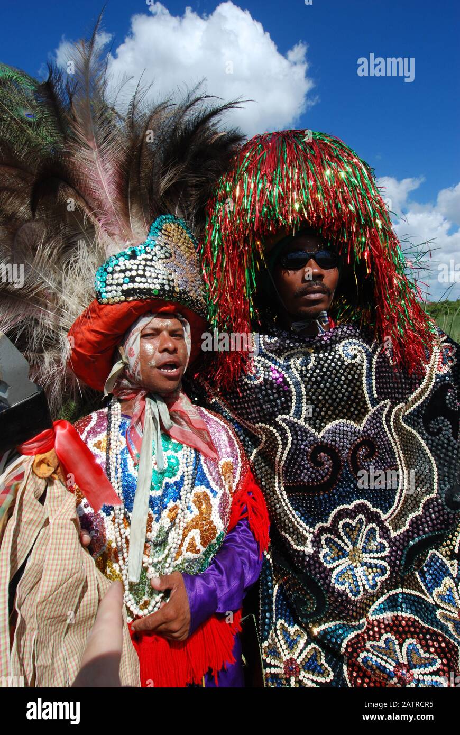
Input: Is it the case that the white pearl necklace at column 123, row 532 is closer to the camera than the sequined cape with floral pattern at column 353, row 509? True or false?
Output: true
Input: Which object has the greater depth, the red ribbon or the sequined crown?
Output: Between the red ribbon and the sequined crown, the object deeper in the scene is the sequined crown.
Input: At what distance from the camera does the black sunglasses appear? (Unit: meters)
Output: The camera sees the black sunglasses at a depth of 1.29 m.
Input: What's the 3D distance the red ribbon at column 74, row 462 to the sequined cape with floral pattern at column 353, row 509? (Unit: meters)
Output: The red ribbon at column 74, row 462 and the sequined cape with floral pattern at column 353, row 509 are 0.69 m apart.
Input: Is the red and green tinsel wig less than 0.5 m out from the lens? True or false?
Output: false
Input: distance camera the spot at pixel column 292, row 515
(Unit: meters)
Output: The range from the camera to the spot at pixel column 292, row 515 is 1.31 m.
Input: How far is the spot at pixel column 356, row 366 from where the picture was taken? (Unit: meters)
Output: Along the camera's viewing axis, the spot at pixel column 356, row 366 is 1.35 m out.
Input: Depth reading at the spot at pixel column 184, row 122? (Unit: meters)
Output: The depth of the spot at pixel column 184, row 122 is 1.26 m.
